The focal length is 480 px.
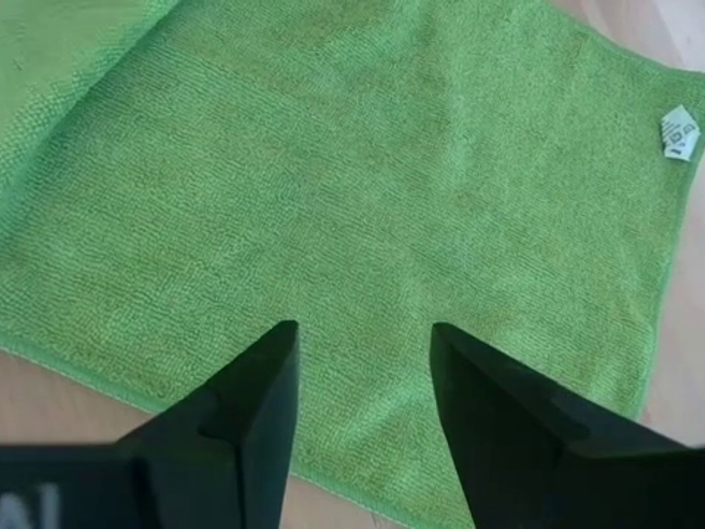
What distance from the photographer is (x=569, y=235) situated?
0.842ft

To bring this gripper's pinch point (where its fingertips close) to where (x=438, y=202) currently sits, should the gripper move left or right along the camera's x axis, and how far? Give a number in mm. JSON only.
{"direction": "right", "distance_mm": 37}

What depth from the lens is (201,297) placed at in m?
0.193

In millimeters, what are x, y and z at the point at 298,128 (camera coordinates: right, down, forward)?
(-25, -63, 221)

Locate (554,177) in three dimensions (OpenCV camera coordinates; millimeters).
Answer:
(108, -47, 262)

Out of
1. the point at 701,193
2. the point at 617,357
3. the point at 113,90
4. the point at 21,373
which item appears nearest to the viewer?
the point at 21,373

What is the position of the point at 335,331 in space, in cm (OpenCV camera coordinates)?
(-0.8, 2.9, 20.8)

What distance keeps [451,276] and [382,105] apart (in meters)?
0.091

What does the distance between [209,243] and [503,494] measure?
15.3 centimetres

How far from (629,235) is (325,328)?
18.1 centimetres

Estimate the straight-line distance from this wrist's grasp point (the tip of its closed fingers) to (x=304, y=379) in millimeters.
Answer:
98

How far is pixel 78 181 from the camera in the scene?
0.187 metres

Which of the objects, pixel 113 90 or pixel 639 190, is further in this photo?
pixel 639 190

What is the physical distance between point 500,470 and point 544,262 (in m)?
0.186

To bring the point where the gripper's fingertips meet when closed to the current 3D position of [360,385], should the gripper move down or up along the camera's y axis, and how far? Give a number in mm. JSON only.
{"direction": "down", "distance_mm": 34}

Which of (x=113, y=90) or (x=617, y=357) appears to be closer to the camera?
(x=113, y=90)

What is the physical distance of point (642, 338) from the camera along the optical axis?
0.258 m

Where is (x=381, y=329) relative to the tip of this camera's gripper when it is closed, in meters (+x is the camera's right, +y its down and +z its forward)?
(0.007, 0.011, 0.104)

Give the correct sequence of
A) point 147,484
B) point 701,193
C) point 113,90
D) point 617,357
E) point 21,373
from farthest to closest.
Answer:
point 701,193 → point 617,357 → point 113,90 → point 21,373 → point 147,484

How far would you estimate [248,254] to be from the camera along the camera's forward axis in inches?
7.98

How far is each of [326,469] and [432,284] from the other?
0.308 feet

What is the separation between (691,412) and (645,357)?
0.038 meters

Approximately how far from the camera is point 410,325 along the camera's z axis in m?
0.218

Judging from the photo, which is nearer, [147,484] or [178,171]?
[147,484]

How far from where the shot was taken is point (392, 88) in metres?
0.242

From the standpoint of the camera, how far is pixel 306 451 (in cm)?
19.3

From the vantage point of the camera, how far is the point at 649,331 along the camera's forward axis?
0.260 m
